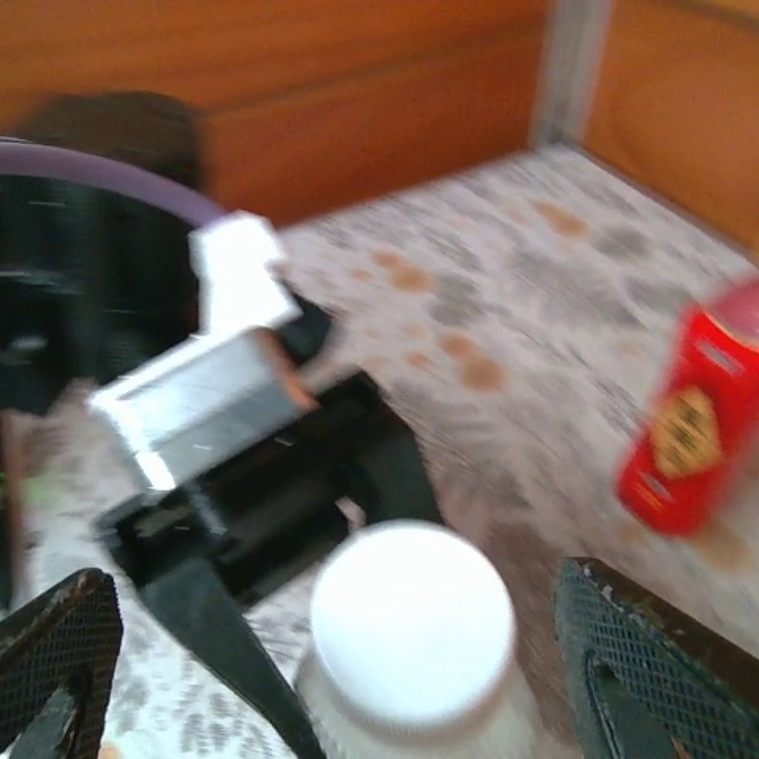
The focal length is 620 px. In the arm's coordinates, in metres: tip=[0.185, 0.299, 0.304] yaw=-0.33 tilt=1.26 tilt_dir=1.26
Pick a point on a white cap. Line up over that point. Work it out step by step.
White cap: at (411, 615)
Where the gripper would land: (344, 644)
Error right in the image ~ 0.012 m
Error up in the image ~ 0.004 m
Image right, in the arm's axes = (cos(yaw), sin(yaw)) = (cos(-0.33), sin(-0.33)) = (0.946, -0.324)
Image up, in the arm's axes = (-sin(yaw), cos(yaw)) = (0.324, 0.946)
Move = error right * image right + error up * image up = 0.012 * (0.946, -0.324) + 0.004 * (0.324, 0.946) = (0.013, 0.000) m
Target = tip + move = (0.185, 0.299) + (0.013, 0.000) = (0.198, 0.299) m
Length of the move = sqrt(0.013**2 + 0.000**2) = 0.013 m
Lined up before the move (within 0.02 m)? 0.013 < 0.02, so yes
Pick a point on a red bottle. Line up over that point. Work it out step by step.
Red bottle: at (756, 340)
Where the gripper would land: (344, 644)
Error right in the image ~ 0.198 m
Error up in the image ~ 0.179 m
Image right, in the arm's axes = (cos(yaw), sin(yaw)) = (cos(-0.33), sin(-0.33)) = (0.946, -0.324)
Image up, in the arm's axes = (-sin(yaw), cos(yaw)) = (0.324, 0.946)
Move = error right * image right + error up * image up = 0.198 * (0.946, -0.324) + 0.179 * (0.324, 0.946) = (0.245, 0.105) m
Target = tip + move = (0.185, 0.299) + (0.245, 0.105) = (0.430, 0.404) m
Length of the move = sqrt(0.245**2 + 0.105**2) = 0.267 m
Lined up before the move (within 0.02 m)? 0.267 >= 0.02, so no
